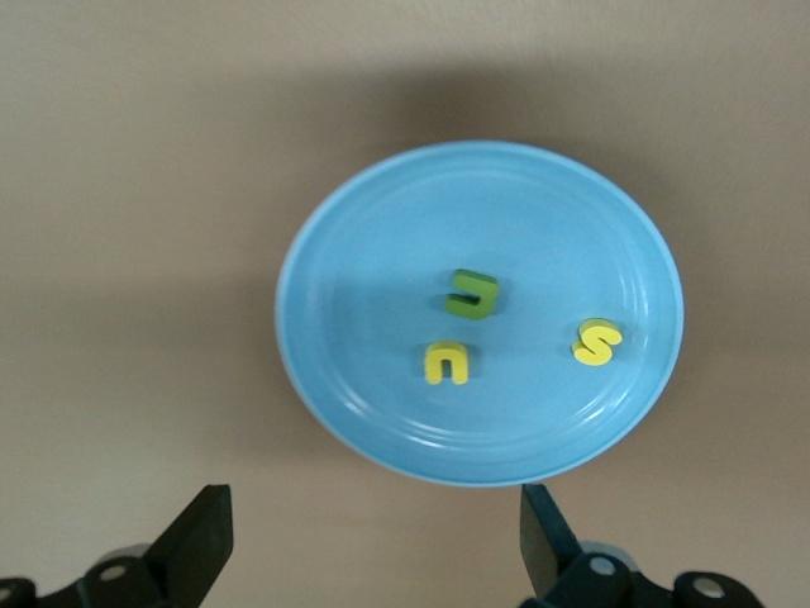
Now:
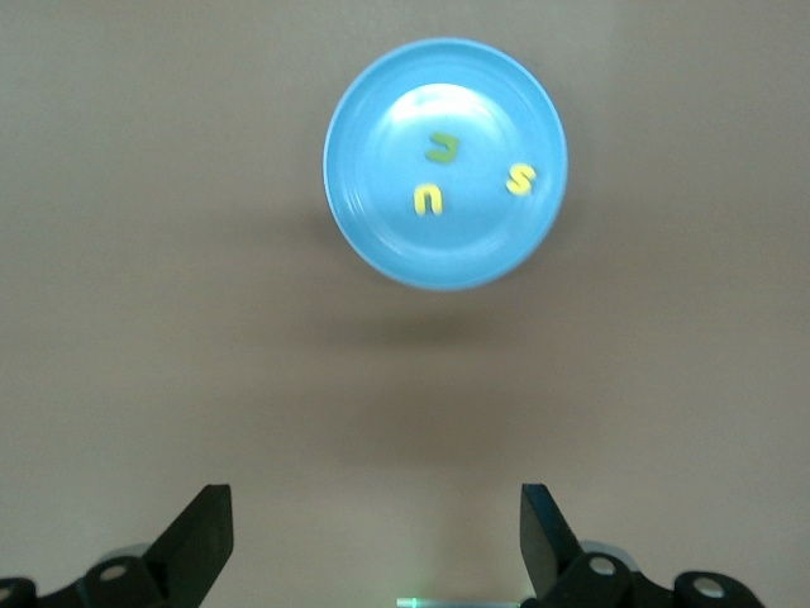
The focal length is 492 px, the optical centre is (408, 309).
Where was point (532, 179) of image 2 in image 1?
[616, 345]
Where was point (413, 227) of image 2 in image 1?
[422, 399]
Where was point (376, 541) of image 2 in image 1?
out of view
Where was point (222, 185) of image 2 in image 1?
[135, 331]
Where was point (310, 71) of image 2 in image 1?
[248, 174]
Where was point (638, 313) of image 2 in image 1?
[761, 508]
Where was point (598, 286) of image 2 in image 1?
[702, 475]
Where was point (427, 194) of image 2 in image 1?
[444, 360]
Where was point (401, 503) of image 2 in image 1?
out of view
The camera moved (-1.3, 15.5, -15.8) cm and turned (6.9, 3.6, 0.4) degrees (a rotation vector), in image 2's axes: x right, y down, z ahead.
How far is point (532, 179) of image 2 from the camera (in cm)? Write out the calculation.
In image 1: (616, 345)
Lens distortion: small
Corrected for the turn = (616, 345) rotated by (-6.9, -3.6, -0.4) degrees = (584, 402)
Parallax in y = 402 − 179 = 223 px
Pixels from centre = 402 − 309 = 93 px
Depth = (focal length × move down − pixels from centre × move ahead) / parallax = (492 × 15.5 − 93 × (-15.8)) / 223 = (7626 − (-1469.4)) / 223 = 9095.4 / 223 = 40.8 cm
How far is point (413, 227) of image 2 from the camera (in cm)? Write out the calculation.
In image 1: (422, 399)
Lens distortion: small
Corrected for the turn = (422, 399) rotated by (-6.9, -3.6, -0.4) degrees = (392, 462)
Parallax in y = 462 − 227 = 235 px
Pixels from centre = 462 − 309 = 153 px
Depth = (focal length × move down − pixels from centre × move ahead) / parallax = (492 × 15.5 − 153 × (-15.8)) / 235 = (7626 − (-2417.4)) / 235 = 10043.4 / 235 = 42.7 cm
